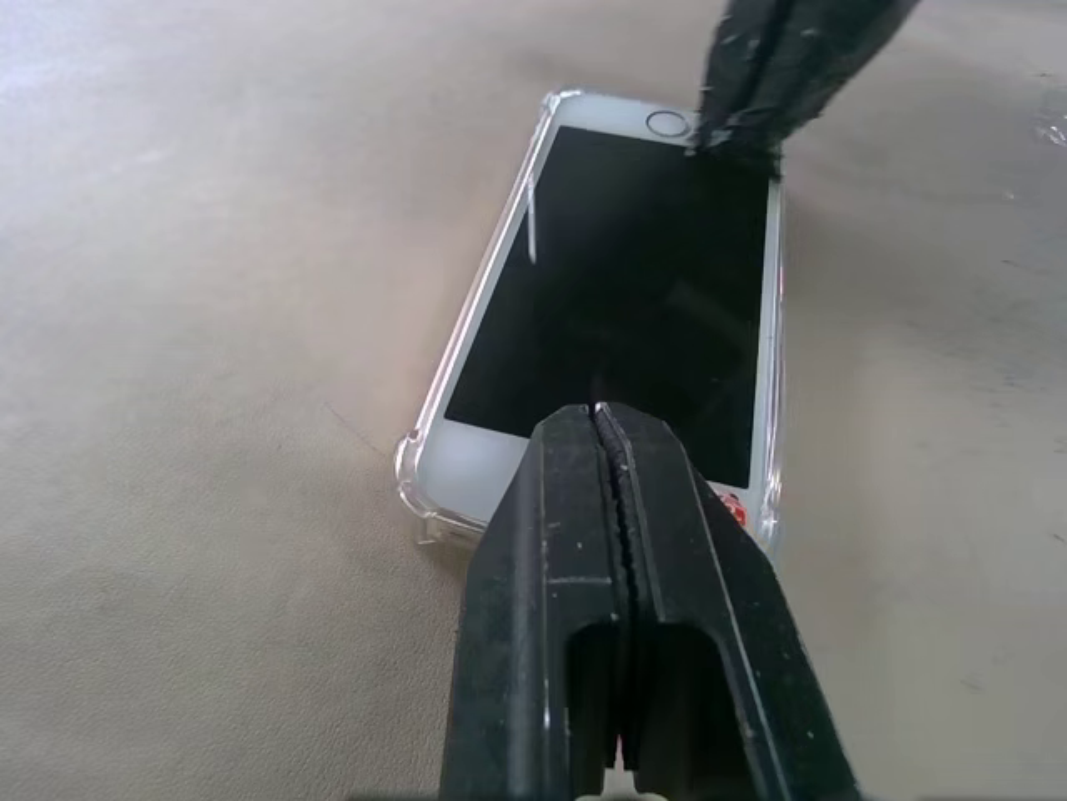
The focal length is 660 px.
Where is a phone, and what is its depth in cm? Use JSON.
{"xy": [621, 309], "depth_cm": 12.9}
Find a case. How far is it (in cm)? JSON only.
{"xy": [442, 524], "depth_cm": 10.1}
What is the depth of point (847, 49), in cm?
12.3
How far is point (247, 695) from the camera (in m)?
0.086
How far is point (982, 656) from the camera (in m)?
0.096
